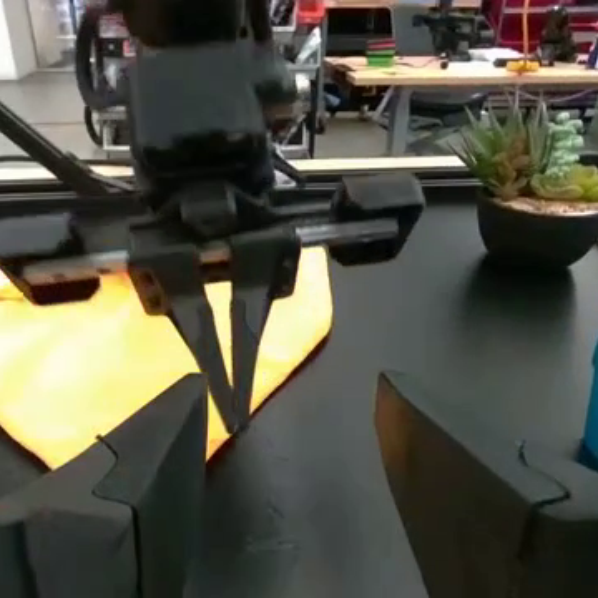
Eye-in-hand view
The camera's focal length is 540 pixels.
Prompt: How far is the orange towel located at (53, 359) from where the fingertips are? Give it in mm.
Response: 255 millimeters

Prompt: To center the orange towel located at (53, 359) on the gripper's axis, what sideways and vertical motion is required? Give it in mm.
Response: 125 millimeters to the left, 94 millimeters down

